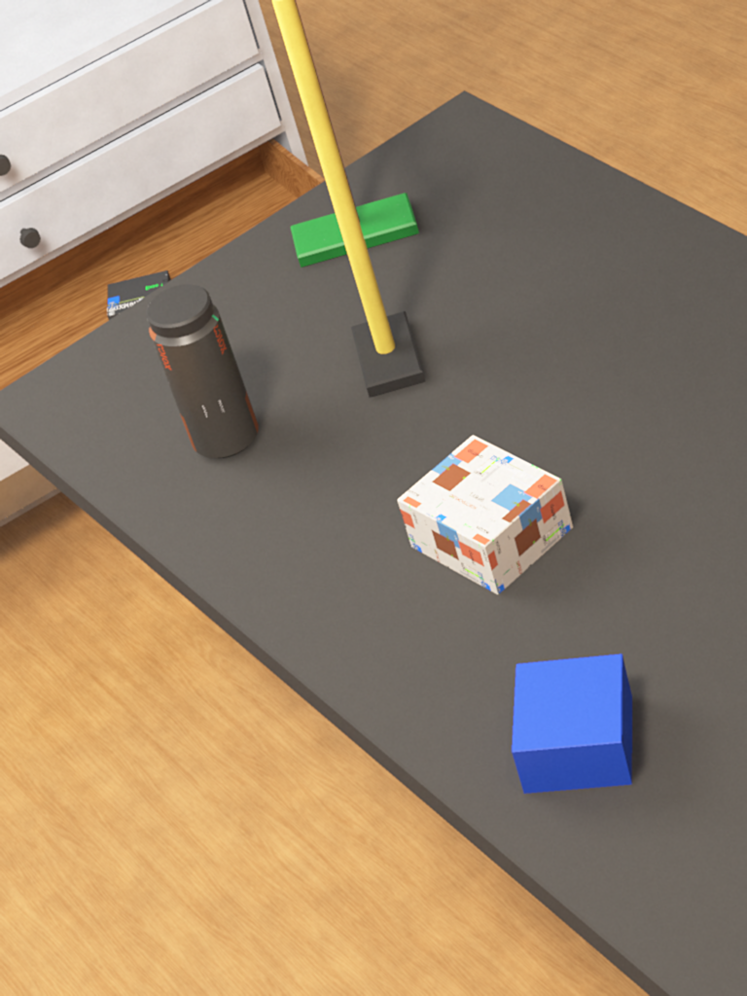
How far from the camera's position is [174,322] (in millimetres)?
1958

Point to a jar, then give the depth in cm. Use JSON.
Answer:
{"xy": [201, 371], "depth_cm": 198.7}

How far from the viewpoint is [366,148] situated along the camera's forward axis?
3.815 meters

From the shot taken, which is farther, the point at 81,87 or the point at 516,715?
the point at 81,87

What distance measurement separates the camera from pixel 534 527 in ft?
6.104

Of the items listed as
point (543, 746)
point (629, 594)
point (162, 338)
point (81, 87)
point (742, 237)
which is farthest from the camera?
point (81, 87)

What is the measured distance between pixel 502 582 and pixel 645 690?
6.42 inches

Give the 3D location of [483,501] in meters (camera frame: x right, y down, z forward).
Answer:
(0.087, 0.003, 1.862)

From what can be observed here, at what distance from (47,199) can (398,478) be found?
125.1 centimetres

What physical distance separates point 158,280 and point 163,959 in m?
0.953

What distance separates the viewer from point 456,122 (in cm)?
235.3

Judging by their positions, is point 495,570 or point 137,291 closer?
point 495,570

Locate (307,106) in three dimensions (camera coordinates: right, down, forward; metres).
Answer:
(-0.053, -0.316, 1.915)

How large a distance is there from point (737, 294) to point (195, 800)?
1.118m

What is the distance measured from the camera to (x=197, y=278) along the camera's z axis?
2.261 metres

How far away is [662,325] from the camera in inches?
80.84

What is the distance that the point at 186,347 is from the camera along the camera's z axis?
1.968 meters

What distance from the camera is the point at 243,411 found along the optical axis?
2.037 metres
